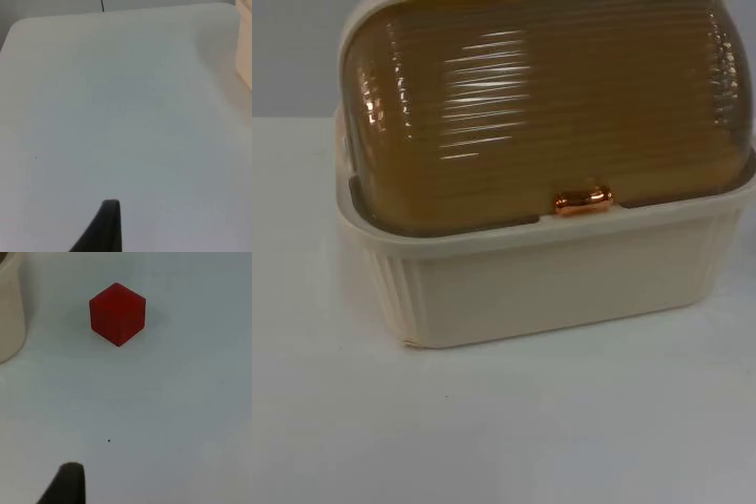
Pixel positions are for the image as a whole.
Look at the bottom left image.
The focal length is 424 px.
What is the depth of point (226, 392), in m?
0.48
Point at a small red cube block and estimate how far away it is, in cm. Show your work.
Pixel: (117, 313)
Opposite edges: (94, 297), (141, 329)
Size in the image = √((141 − 94)² + (329 − 297)²) = 57 px
True size ≈ 7.3 cm
Depth = focal length × true size ÷ size in the image = 424 × 7.3 ÷ 57 = 54.3 cm
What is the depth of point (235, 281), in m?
0.60
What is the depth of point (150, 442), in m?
0.44
